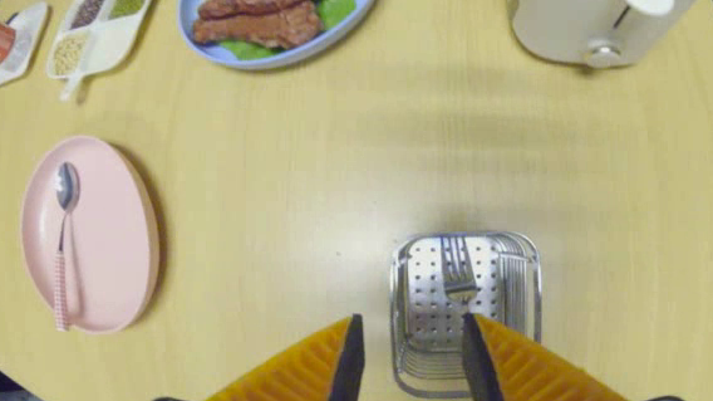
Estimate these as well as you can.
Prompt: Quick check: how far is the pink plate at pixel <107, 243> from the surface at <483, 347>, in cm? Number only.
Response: 37.0

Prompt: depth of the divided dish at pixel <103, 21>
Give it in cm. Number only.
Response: 37.2

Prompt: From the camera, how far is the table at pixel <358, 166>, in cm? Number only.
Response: 31.6

